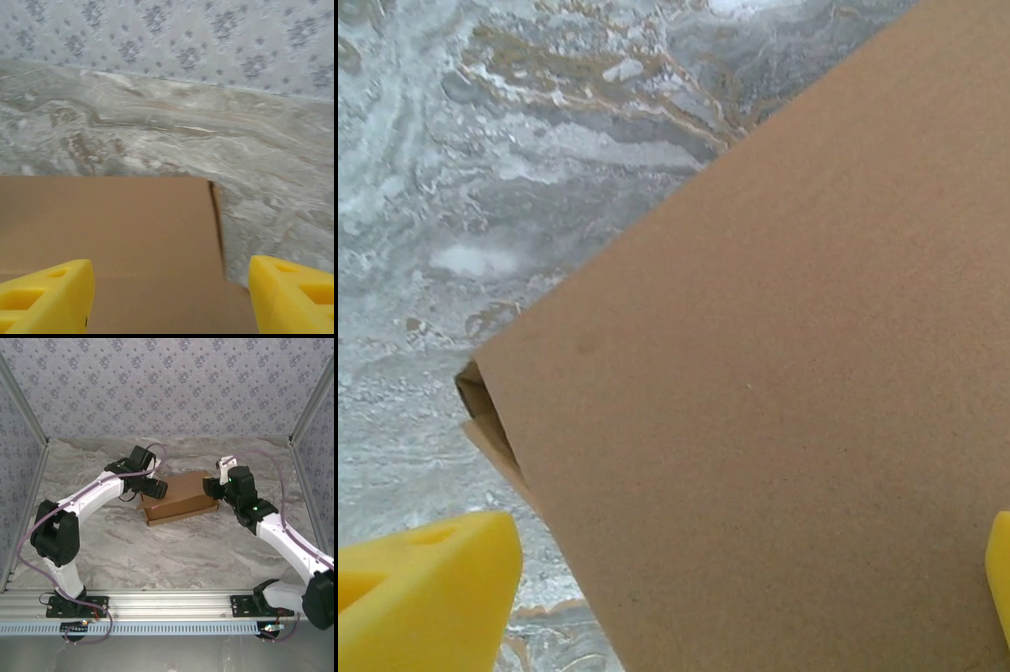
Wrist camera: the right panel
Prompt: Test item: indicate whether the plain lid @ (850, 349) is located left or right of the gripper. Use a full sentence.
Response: The lateral correction needed for the plain lid @ (850, 349) is to the right.

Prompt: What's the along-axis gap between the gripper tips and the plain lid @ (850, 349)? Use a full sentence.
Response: The approach depth from the fingertips to the plain lid @ (850, 349) is about 0.053m.

